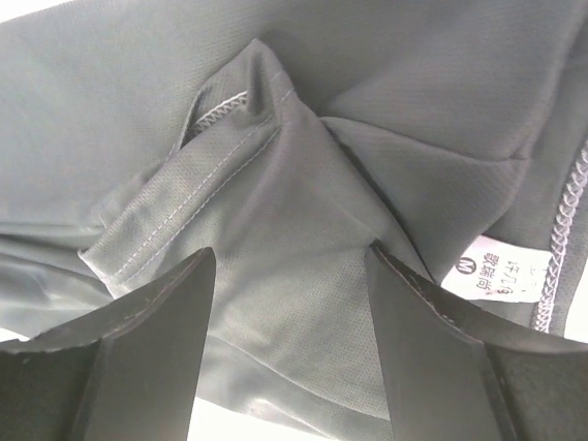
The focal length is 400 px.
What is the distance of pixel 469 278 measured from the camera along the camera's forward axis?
0.476 feet

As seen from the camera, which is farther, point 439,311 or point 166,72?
point 166,72

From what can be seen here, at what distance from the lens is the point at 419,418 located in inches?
3.71

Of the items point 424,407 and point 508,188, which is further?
point 508,188

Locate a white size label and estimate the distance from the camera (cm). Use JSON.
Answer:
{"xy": [502, 274], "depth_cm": 14.2}

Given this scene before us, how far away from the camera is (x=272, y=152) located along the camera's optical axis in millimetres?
147

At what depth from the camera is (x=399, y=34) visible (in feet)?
0.426

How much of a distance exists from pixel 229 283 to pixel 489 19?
0.421 feet

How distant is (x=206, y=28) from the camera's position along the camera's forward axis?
5.80 inches

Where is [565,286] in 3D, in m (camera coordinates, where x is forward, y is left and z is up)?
(0.139, -0.094, -0.023)

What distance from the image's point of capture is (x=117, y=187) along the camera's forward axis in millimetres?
196

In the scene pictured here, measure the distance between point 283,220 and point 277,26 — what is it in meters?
0.069

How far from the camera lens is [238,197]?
15.5 centimetres

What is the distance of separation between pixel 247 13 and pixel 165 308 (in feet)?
0.341

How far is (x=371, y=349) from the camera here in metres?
0.154

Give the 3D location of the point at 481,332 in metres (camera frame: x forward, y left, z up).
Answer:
(0.076, -0.035, -0.021)

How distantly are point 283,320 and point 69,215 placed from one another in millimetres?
131

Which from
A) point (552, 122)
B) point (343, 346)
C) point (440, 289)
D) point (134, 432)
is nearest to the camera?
point (134, 432)
